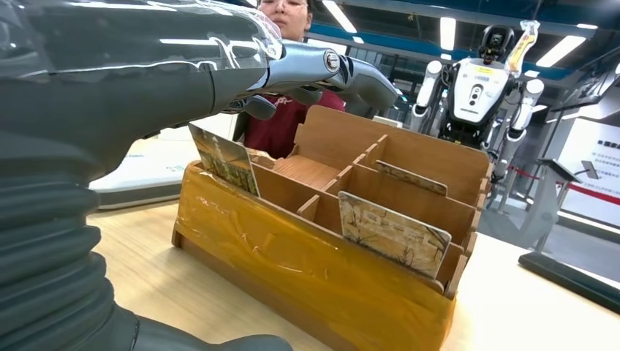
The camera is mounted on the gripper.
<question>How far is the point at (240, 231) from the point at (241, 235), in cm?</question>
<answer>Estimated: 0.3 cm.</answer>
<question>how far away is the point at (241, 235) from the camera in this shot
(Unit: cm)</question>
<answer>Close to 22.8 cm.</answer>
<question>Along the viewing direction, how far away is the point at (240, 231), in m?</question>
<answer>Around 0.228 m.</answer>
